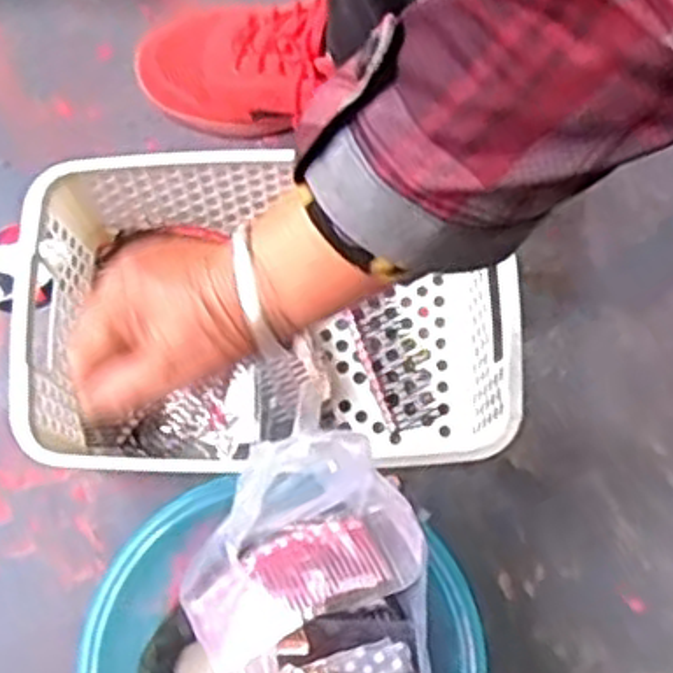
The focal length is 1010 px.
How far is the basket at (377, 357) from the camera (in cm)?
64.7
